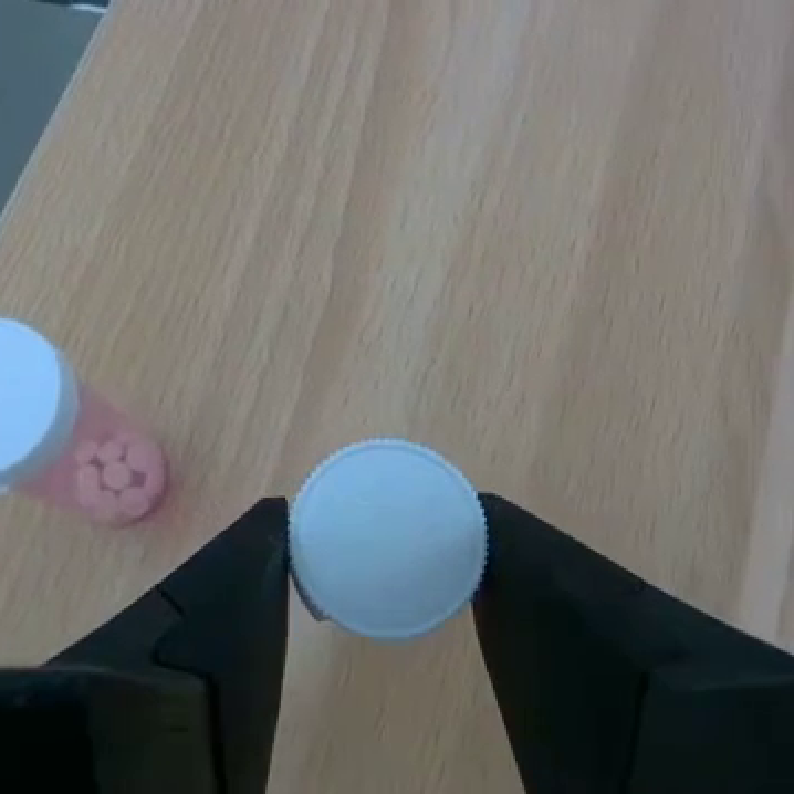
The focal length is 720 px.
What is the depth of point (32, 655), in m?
0.15
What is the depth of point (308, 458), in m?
0.16
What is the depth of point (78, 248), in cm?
18.3
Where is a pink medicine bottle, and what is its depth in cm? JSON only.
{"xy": [9, 430], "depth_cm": 10.6}
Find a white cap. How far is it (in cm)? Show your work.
Pixel: (388, 542)
Edges: (388, 441), (388, 638)
Apparent span = 638 - 441 = 197 px
True span ≈ 2.5 cm
Distance = focal length × true span / apparent span = 720 × 2.5 / 197 = 9.1 cm
